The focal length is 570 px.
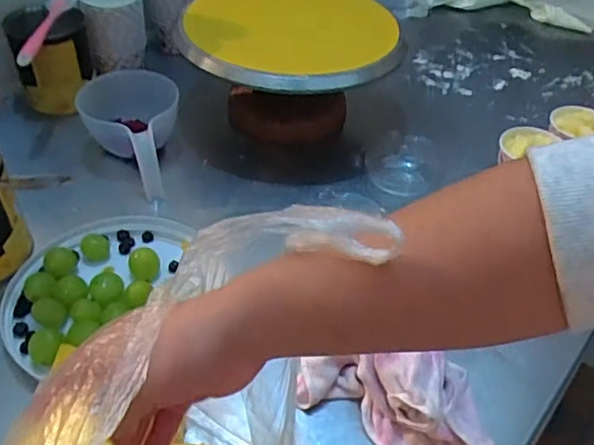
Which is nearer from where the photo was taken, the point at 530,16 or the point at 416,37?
the point at 416,37

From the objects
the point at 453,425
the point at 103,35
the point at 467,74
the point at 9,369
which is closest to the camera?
the point at 453,425

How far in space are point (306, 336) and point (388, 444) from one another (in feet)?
0.70

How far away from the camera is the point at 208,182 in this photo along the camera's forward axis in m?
0.70

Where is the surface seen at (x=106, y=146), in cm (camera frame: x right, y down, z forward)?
(-23.5, -9.3, 70.2)

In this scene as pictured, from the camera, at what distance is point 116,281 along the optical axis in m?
0.54

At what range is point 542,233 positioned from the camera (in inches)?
9.40

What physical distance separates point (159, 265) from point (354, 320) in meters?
0.34

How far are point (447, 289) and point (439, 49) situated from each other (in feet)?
2.74

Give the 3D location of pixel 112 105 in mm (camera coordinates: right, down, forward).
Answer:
(-240, -153, 740)

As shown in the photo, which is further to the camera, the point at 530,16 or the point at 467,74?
the point at 530,16

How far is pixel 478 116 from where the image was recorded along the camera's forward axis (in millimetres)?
841

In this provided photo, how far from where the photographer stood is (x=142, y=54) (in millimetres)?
808

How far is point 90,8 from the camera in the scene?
73.9 centimetres

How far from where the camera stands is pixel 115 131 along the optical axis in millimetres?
652

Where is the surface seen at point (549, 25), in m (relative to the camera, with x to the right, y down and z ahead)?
(0.494, -0.384, 1.111)

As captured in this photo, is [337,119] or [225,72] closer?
[225,72]

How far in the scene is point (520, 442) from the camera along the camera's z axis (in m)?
0.46

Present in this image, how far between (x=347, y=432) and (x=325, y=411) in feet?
0.08

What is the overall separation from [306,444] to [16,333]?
27.6 cm

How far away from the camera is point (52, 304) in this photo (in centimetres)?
52.1

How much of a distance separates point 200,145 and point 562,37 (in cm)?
76.8

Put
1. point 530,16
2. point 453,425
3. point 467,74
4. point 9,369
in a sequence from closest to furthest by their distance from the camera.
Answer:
point 453,425 → point 9,369 → point 467,74 → point 530,16
